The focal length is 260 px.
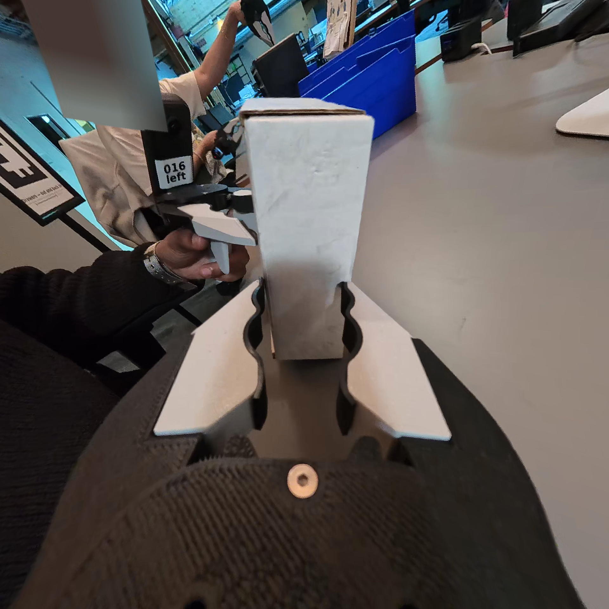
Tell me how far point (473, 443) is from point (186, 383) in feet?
0.249

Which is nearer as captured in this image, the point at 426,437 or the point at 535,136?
the point at 426,437

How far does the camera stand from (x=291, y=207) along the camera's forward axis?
0.369ft

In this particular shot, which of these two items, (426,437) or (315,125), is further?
(315,125)

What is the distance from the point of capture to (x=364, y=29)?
305.0 cm

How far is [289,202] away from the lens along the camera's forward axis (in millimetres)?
111

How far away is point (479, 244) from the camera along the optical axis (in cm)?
20.9

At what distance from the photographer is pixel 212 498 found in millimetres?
47

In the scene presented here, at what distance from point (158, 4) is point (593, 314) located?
7.377 metres

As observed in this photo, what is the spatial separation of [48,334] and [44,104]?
17.724ft

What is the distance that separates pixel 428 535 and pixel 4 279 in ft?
1.546

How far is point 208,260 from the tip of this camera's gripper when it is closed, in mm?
199

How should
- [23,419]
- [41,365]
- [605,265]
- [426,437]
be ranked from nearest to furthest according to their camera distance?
[426,437]
[605,265]
[23,419]
[41,365]

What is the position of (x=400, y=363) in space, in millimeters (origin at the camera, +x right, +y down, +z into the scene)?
(31, 19, 81)

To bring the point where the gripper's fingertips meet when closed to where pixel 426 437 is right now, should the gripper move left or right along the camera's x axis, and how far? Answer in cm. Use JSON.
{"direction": "right", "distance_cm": 2.9}

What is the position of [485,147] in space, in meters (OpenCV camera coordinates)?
(0.209, -0.181, 0.294)

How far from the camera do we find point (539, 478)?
0.366 feet

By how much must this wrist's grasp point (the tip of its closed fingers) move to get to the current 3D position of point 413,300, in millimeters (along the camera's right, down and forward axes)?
(87, 12, 50)

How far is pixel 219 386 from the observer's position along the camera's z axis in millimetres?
73

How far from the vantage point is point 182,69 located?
462.0 centimetres

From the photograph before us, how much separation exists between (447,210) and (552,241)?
0.309ft

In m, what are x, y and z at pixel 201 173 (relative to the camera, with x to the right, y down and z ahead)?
(-0.466, -0.593, 1.160)

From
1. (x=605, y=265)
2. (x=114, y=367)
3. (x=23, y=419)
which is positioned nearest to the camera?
(x=605, y=265)

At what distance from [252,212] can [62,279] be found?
0.974ft

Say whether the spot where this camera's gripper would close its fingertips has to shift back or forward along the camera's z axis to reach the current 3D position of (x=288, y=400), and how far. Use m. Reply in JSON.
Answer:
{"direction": "forward", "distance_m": 0.044}

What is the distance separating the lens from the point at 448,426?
64mm
